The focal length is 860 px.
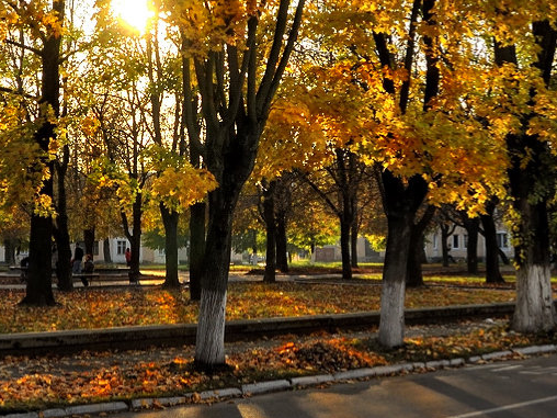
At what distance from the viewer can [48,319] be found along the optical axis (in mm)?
19263

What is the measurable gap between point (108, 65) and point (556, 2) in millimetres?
14179

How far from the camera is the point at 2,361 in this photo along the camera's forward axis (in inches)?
563

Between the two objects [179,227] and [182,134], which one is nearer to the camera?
[182,134]

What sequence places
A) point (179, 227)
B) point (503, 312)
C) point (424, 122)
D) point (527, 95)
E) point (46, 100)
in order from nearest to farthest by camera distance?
point (424, 122) → point (527, 95) → point (46, 100) → point (503, 312) → point (179, 227)

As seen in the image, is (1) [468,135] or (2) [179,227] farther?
(2) [179,227]

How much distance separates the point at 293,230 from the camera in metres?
55.9

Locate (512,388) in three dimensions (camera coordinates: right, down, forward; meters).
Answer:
(3.52, 2.70, 14.02)

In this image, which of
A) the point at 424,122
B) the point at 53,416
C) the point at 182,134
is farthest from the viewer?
the point at 182,134

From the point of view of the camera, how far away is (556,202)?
842 inches

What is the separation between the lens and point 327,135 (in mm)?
16478

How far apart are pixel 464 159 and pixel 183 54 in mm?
5246

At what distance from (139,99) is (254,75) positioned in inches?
923

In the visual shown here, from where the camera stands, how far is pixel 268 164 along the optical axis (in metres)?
18.2

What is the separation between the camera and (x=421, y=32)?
1566cm

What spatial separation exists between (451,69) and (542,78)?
2.51 metres

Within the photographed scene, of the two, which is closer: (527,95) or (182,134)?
(527,95)

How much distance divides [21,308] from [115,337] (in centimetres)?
667

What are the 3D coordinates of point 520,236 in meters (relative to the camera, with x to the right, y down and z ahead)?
(5.18, 0.54, 19.60)

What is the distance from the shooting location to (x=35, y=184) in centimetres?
1933

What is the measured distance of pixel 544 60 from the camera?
19.8 meters

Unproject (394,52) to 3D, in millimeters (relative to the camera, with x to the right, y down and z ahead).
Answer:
(2260, -3107, 17100)

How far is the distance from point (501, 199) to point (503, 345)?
12.5 ft
